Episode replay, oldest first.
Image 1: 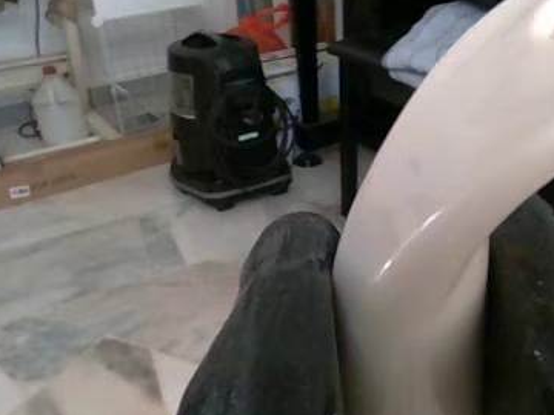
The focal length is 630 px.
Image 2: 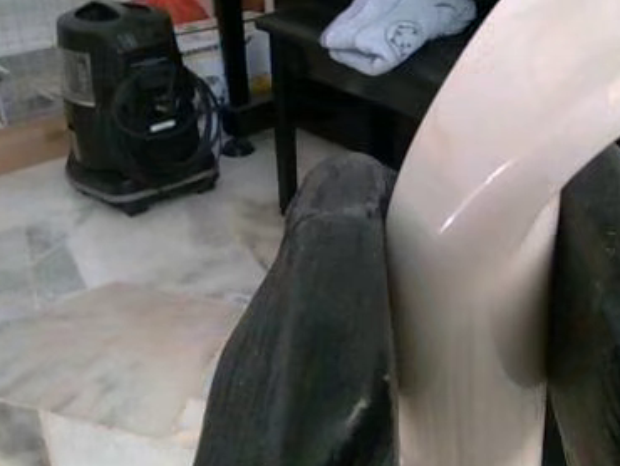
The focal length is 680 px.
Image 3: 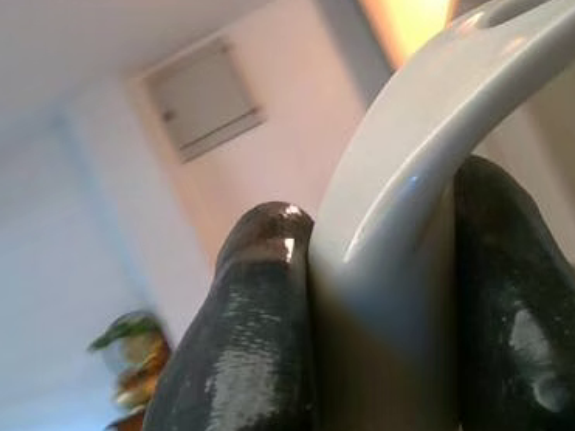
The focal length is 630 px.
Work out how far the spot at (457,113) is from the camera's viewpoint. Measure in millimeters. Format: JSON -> {"answer_mm": 64}
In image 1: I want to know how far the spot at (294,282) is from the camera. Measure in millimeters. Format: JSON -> {"answer_mm": 72}
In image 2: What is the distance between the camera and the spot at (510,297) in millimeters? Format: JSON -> {"answer_mm": 69}
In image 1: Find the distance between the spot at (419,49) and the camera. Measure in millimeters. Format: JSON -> {"answer_mm": 1140}
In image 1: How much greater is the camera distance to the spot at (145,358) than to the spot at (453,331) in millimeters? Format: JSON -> {"answer_mm": 1123}
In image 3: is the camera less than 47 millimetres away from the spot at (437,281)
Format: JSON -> {"answer": false}
